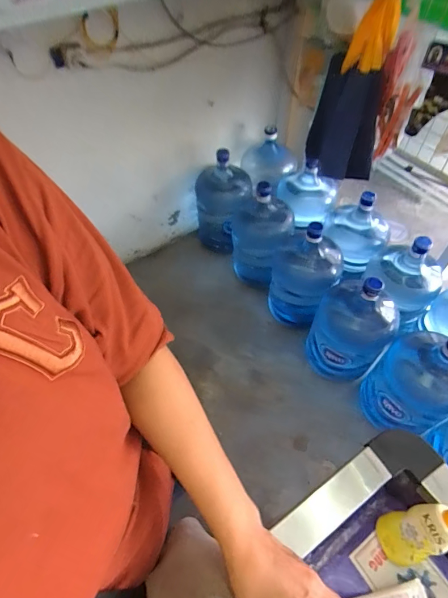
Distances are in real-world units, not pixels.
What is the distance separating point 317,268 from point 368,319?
11.59 inches

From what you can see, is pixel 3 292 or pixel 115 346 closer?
pixel 3 292

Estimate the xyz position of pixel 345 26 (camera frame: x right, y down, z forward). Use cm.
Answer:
(34.6, -77.5, 101.6)

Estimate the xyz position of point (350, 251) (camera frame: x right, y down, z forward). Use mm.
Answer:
(536, -200, 1513)

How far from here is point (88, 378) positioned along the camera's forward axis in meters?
0.25

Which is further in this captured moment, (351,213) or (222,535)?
(351,213)

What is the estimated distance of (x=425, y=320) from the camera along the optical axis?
138.0 cm

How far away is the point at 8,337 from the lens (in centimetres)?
19.5

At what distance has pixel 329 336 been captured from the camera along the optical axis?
4.333ft

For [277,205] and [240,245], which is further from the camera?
[240,245]

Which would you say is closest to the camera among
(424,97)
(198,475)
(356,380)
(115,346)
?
(115,346)

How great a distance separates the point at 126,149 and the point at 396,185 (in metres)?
1.60

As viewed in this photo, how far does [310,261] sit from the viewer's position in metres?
1.41

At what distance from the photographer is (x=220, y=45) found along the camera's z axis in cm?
137.7

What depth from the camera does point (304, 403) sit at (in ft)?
4.84

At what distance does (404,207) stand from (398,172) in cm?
80.8

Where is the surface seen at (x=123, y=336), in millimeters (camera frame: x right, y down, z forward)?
(-89, 33, 317)

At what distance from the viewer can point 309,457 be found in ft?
4.39

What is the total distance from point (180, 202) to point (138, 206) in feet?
0.68

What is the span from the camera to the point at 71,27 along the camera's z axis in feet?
3.33

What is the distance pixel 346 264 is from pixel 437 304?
0.38 metres

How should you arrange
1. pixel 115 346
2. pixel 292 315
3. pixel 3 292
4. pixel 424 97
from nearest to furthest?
pixel 3 292
pixel 115 346
pixel 424 97
pixel 292 315

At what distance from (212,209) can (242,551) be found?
1.55 metres
